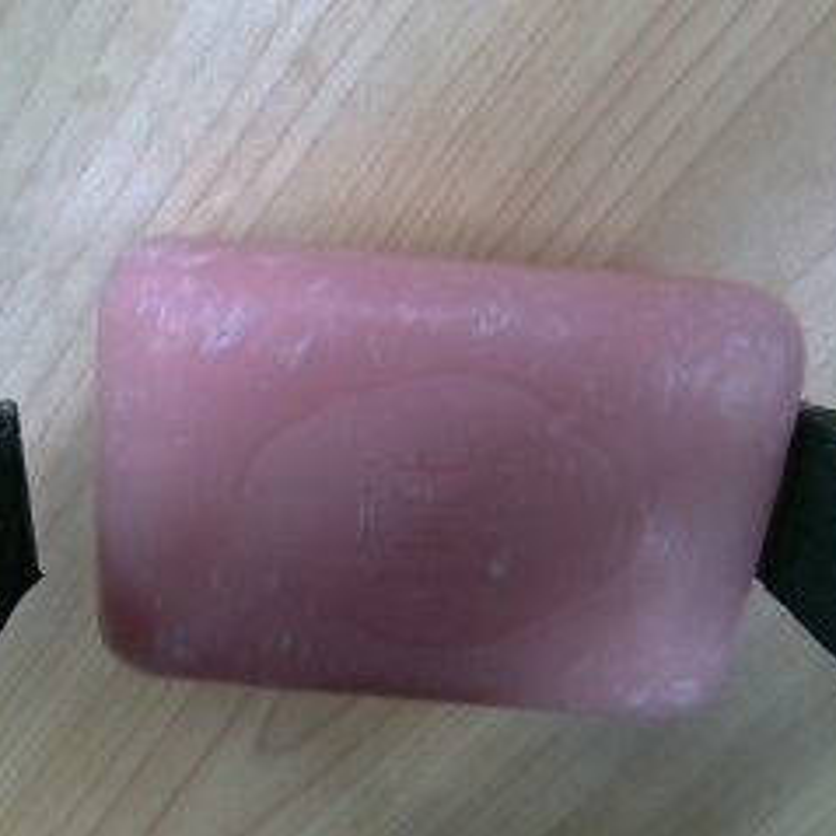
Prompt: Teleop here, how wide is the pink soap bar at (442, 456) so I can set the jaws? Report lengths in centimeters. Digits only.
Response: 4.4

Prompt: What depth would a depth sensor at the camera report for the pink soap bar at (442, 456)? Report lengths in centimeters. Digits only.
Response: 6.9

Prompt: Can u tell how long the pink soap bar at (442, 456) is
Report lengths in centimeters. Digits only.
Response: 6.4

